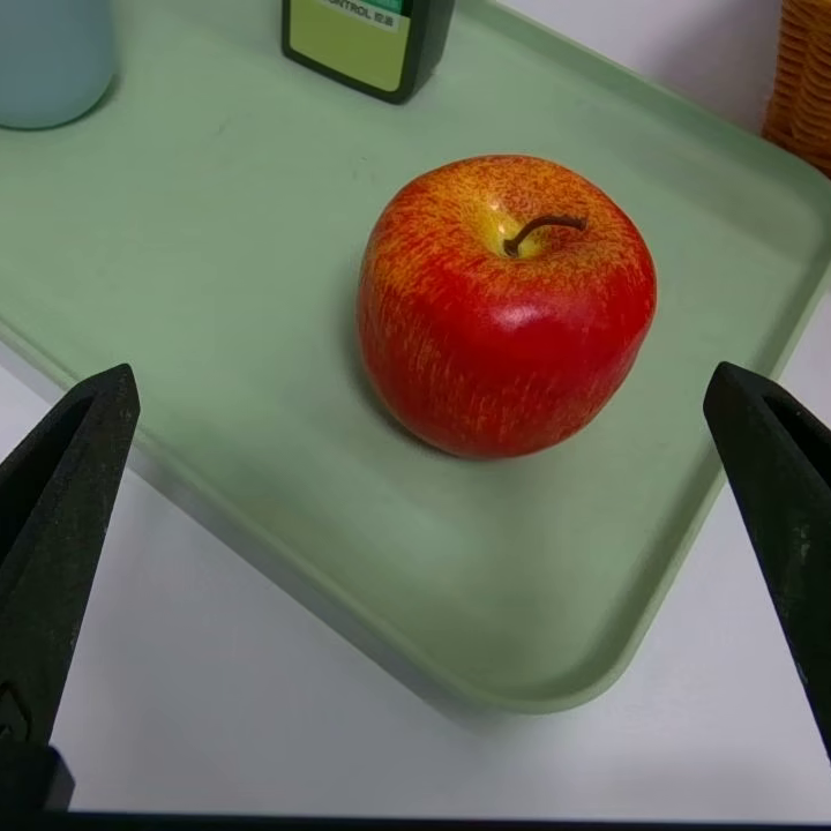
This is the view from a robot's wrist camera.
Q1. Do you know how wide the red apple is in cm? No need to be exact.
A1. ~7 cm

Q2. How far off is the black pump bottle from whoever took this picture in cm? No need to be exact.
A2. ~29 cm

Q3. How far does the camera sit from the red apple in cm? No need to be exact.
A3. ~17 cm

